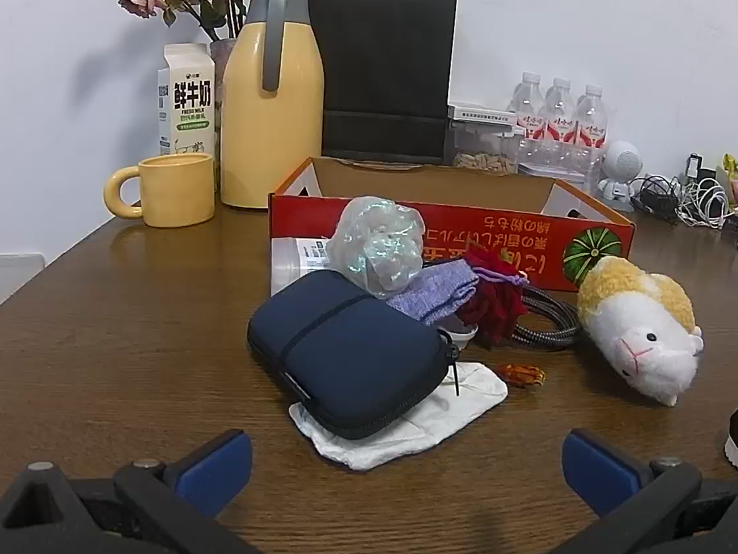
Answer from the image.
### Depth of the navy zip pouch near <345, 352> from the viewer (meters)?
About 0.219 m from the camera.

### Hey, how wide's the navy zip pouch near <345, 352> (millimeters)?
Close to 64 mm.

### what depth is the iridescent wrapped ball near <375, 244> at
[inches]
10.7 in from the camera.

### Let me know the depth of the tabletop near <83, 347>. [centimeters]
I'd estimate 28.4 cm.

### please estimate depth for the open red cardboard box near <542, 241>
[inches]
Depth: 15.4 in.

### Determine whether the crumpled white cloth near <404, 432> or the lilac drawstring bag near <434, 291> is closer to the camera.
The crumpled white cloth, by the look of it.

